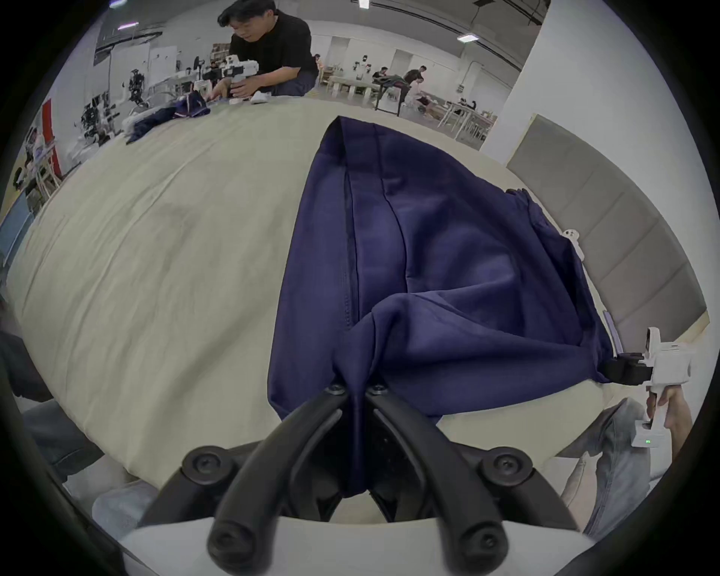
(1) Is pixel 222,185 farther from the camera than pixel 209,320?
Solution: Yes.
(2) what depth is pixel 185,259 at
Solution: The camera is 5.9 inches from pixel 185,259.
(3) Next, the distance between pixel 449,143 and pixel 209,320.
Solution: Around 36.0 inches.
(4) Tell me the distance from the camera to pixel 449,143.
Solution: It's roughly 26.0 inches from the lens.
(5) Determine whether pixel 233,389 is positioned farther from the camera than pixel 197,178.
Solution: No.
(6) Let me know the depth of pixel 262,306.
Solution: About 5.8 inches.
